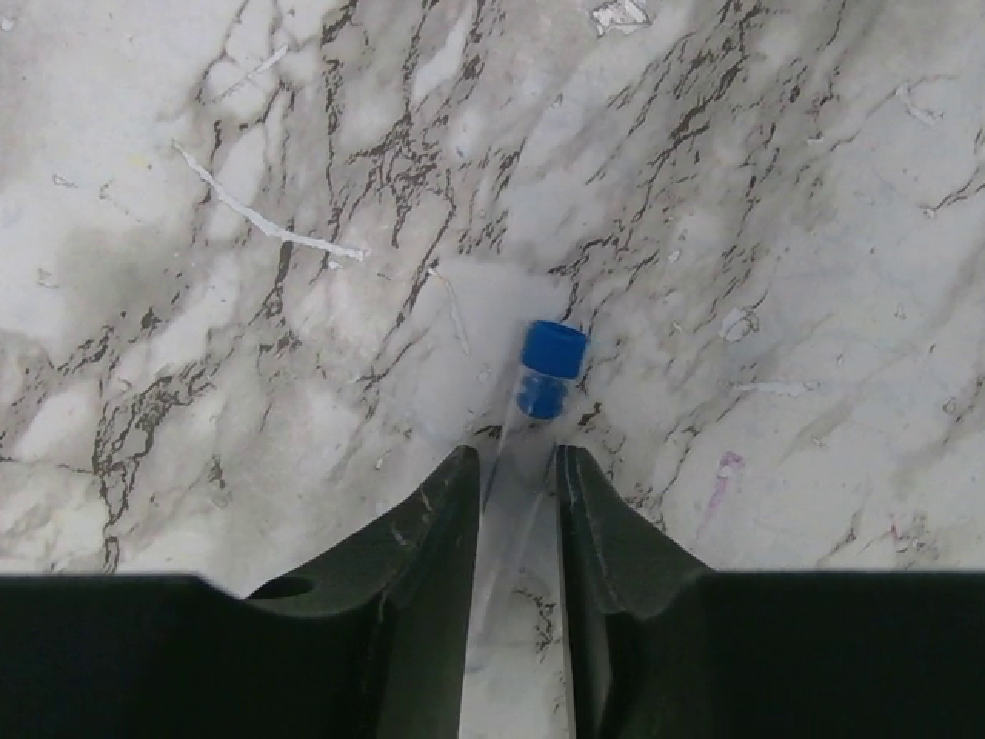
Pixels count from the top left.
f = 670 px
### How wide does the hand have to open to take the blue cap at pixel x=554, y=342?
Measured across, the blue cap at pixel x=554, y=342 comes to 1.3 centimetres.

